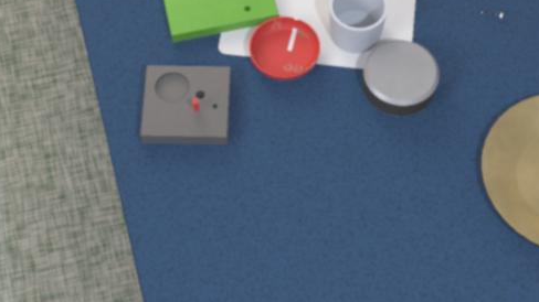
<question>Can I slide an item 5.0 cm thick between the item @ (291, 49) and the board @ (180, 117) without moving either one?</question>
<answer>no</answer>
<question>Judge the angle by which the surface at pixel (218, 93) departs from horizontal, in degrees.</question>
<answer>0</answer>
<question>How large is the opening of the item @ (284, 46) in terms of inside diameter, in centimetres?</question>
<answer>7.9</answer>
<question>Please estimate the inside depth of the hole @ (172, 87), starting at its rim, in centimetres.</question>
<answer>0.6</answer>
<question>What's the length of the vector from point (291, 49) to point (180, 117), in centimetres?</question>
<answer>15.9</answer>
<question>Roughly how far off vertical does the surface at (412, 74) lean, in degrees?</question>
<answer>90</answer>
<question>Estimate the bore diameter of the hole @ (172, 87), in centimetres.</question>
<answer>4.0</answer>
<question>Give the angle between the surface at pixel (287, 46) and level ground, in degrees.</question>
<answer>0</answer>
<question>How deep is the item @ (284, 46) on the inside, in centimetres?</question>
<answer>1.5</answer>
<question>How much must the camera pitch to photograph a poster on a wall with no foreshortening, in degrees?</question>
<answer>65</answer>
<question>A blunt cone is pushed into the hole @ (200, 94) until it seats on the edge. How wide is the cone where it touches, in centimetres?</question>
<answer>1.1</answer>
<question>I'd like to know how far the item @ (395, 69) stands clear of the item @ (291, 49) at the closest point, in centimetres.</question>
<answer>5.4</answer>
